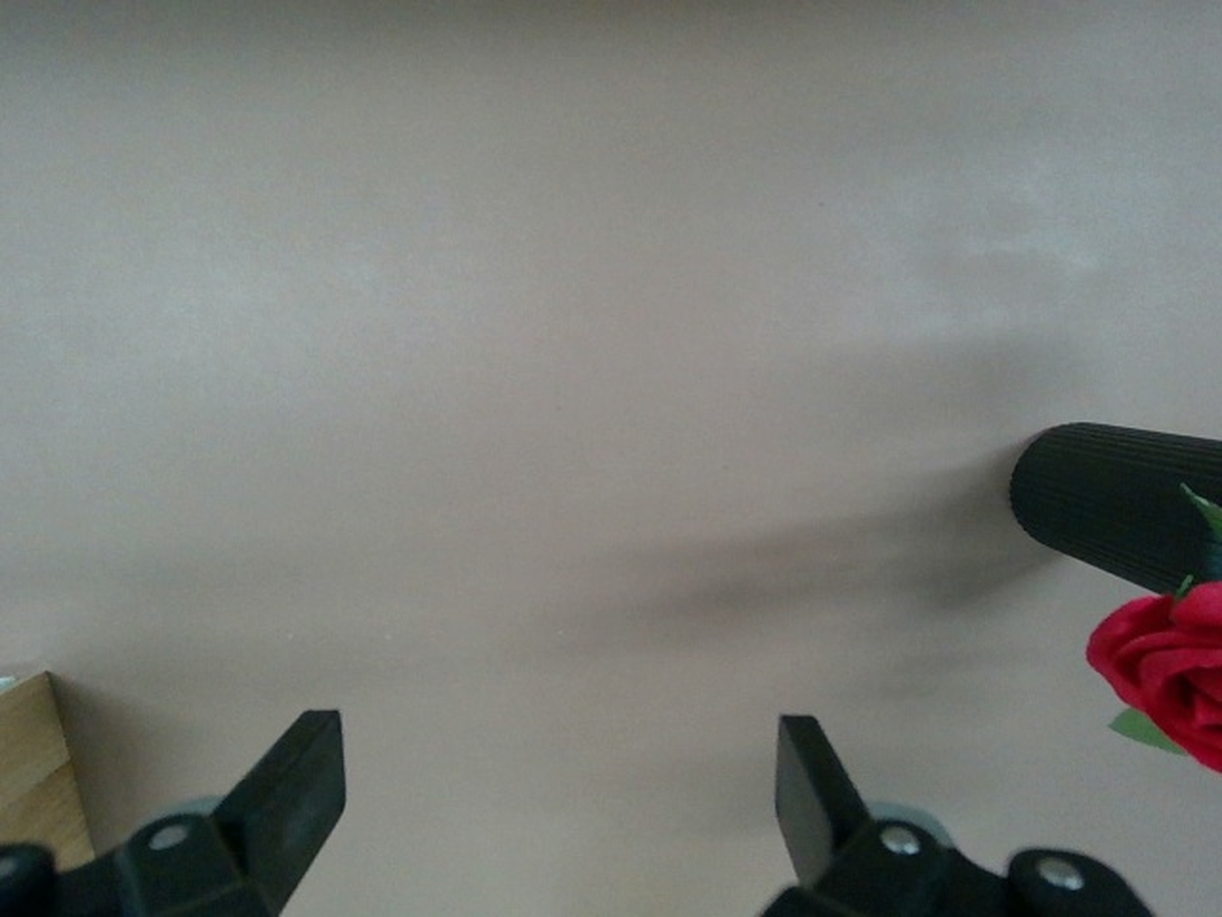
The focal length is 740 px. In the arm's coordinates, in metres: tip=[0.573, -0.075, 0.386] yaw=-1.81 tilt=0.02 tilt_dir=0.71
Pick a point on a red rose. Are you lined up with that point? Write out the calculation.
Red rose: pixel (1156, 648)
Spot straight below the gripper: (605, 485)
Gap right in the image ≈ 0.174 m
Gap up in the image ≈ -0.006 m
Image right, in the arm's axes = (cos(yaw), sin(yaw)) = (cos(-1.81), sin(-1.81)) = (-0.237, -0.972)
Image up, in the arm's axes = (-sin(yaw), cos(yaw)) = (0.972, -0.237)
Move = gap right × image right + gap up × image up = 0.174 × (-0.237, -0.972) + (-0.006) × (0.972, -0.237) = (-0.047, -0.168) m
Target = tip + move = (0.573, -0.075) + (-0.047, -0.168) = (0.526, -0.243) m
Length of the move = √((-0.047)² + (-0.168)²) = 0.174 m
Lined up (within 0.02 m)? 0.174 ≥ 0.02, so no
